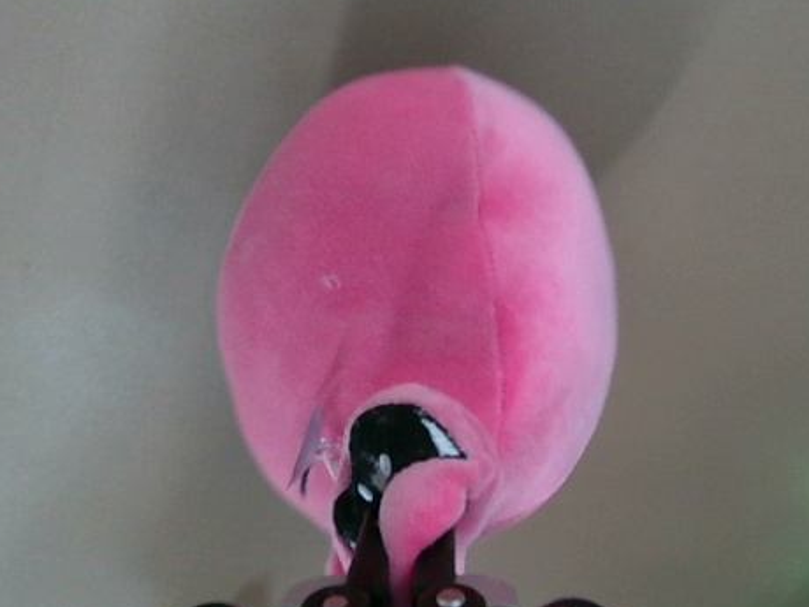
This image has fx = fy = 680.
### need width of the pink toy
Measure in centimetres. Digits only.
12.6

